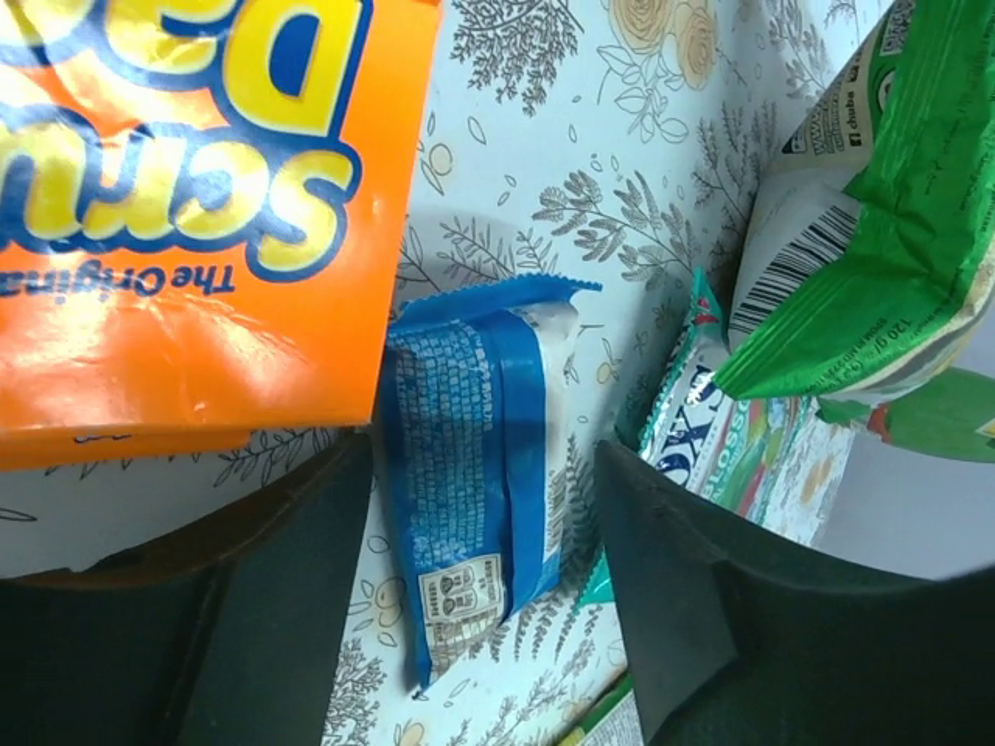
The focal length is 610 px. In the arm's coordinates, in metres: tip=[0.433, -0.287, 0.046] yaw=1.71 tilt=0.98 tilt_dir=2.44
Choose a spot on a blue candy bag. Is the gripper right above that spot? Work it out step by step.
Blue candy bag: at (474, 358)
Where the gripper would land: (479, 452)
Error right in the picture ≈ -0.005 m
Error up in the picture ≈ 0.026 m
Picture right, in the arm's axes = (cos(yaw), sin(yaw)) = (cos(1.71), sin(1.71)) = (-0.139, 0.990)
Picture up, in the arm's axes = (-sin(yaw), cos(yaw)) = (-0.990, -0.139)
Move = error right · picture right + error up · picture up = -0.005 · (-0.139, 0.990) + 0.026 · (-0.990, -0.139) = (-0.025, -0.009) m
New position = tip + move = (0.433, -0.287) + (-0.025, -0.009) = (0.408, -0.296) m
Distance to move = √((-0.025)² + (-0.009)²) = 0.027 m
Lined up (within 0.02 m)? 0.027 ≥ 0.02, so no
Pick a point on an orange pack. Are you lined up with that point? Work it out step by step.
Orange pack: at (209, 154)
Where the gripper would land: (479, 452)
Error right in the picture ≈ -0.067 m
Error up in the picture ≈ 0.065 m
Picture right, in the arm's axes = (cos(yaw), sin(yaw)) = (cos(1.71), sin(1.71)) = (-0.139, 0.990)
Picture up, in the arm's axes = (-sin(yaw), cos(yaw)) = (-0.990, -0.139)
Move = error right · picture right + error up · picture up = -0.067 · (-0.139, 0.990) + 0.065 · (-0.990, -0.139) = (-0.055, -0.075) m
New position = tip + move = (0.433, -0.287) + (-0.055, -0.075) = (0.378, -0.362) m
Distance to move = √((-0.055)² + (-0.075)²) = 0.093 m
Lined up (within 0.02 m)? 0.093 ≥ 0.02, so no
